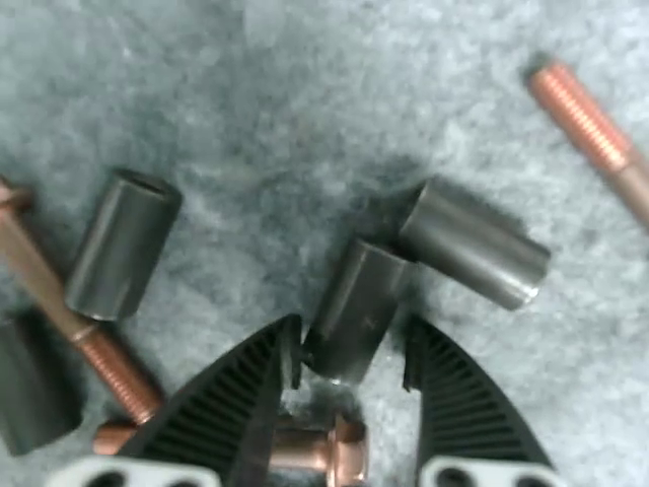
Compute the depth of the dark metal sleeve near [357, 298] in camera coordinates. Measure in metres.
approx. 0.105 metres

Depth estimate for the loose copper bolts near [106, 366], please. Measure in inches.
approx. 4.6 inches

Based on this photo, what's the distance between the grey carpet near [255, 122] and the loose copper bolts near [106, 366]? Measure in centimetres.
approx. 7.3 centimetres

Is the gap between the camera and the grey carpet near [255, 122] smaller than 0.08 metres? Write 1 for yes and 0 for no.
0

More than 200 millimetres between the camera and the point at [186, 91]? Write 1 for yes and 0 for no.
0

